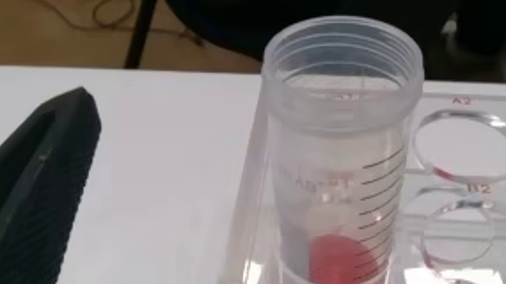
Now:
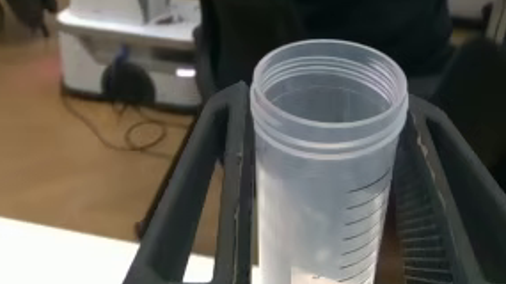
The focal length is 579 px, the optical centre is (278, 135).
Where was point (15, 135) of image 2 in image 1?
out of view
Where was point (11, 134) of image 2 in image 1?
out of view
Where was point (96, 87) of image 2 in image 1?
out of view
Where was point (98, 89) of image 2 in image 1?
out of view
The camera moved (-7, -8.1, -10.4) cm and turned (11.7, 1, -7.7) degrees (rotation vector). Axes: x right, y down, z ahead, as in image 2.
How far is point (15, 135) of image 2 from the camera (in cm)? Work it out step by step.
In image 1: out of view, so can't triangulate
Depth by eye ≈ 184.6 cm
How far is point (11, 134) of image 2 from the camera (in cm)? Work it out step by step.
In image 1: out of view, so can't triangulate
Depth by eye ≈ 185.6 cm
